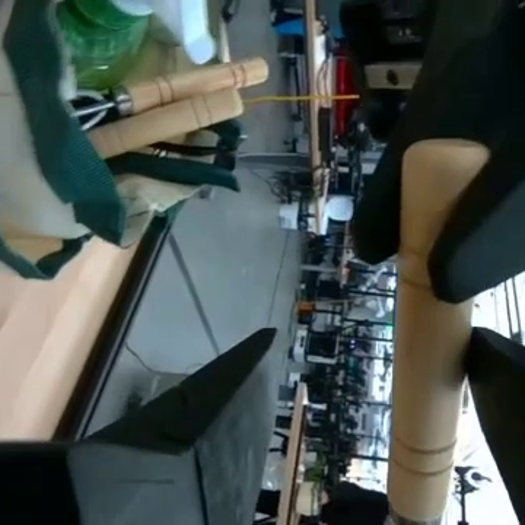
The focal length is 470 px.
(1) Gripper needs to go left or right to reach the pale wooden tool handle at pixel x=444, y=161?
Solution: right
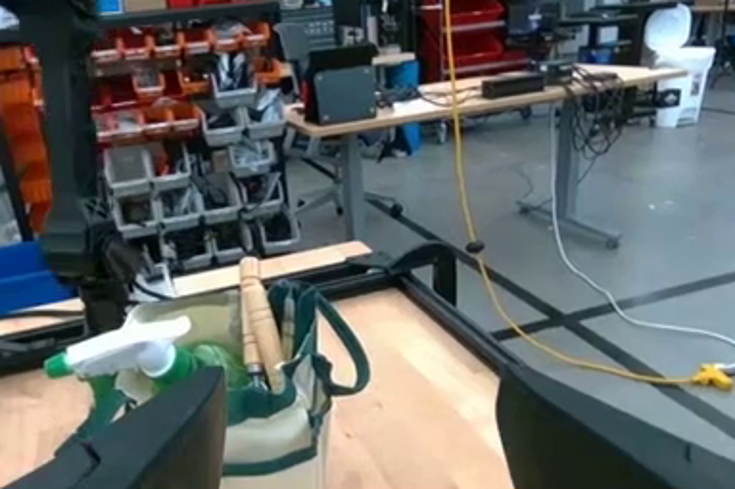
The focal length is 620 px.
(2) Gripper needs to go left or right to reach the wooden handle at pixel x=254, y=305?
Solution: left
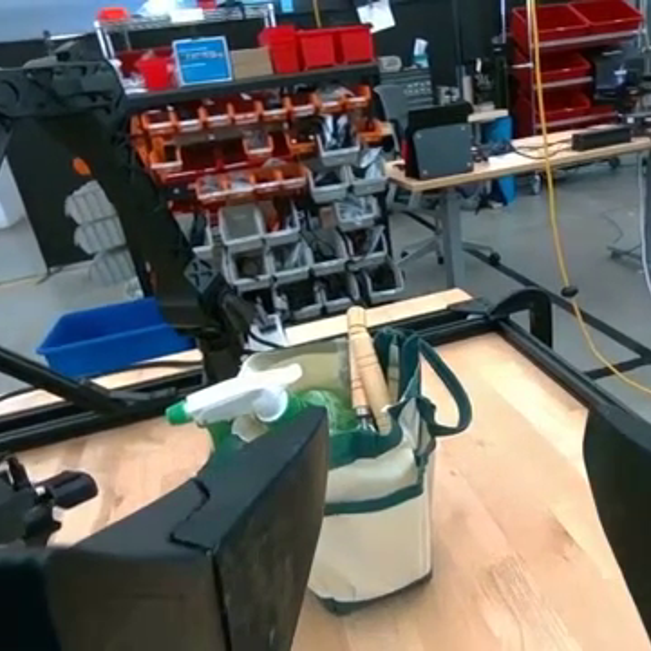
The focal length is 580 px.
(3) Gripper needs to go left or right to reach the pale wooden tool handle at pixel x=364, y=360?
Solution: left
